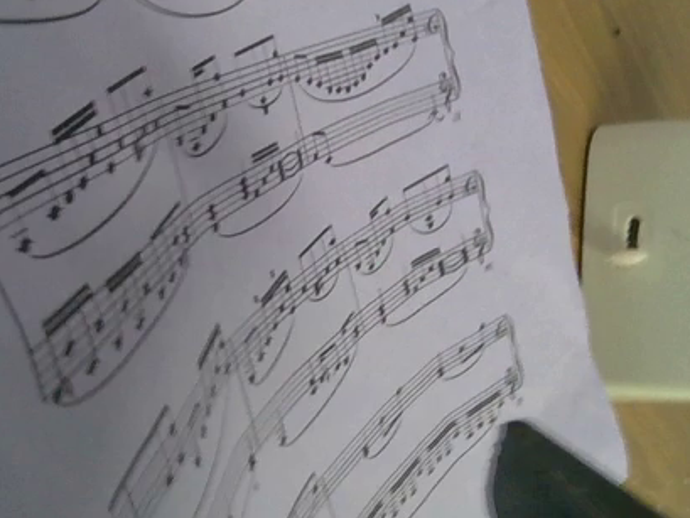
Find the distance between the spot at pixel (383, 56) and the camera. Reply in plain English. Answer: Approximately 169 millimetres.
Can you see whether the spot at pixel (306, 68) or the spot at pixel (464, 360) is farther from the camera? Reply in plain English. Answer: The spot at pixel (464, 360) is the more distant one.
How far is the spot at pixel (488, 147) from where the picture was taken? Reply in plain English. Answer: It's about 208 millimetres away.
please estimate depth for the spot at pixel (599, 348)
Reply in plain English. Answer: 258 millimetres, roughly.
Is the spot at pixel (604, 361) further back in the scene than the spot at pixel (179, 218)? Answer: Yes.
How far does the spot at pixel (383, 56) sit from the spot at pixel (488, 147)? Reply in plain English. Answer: My estimate is 54 millimetres.
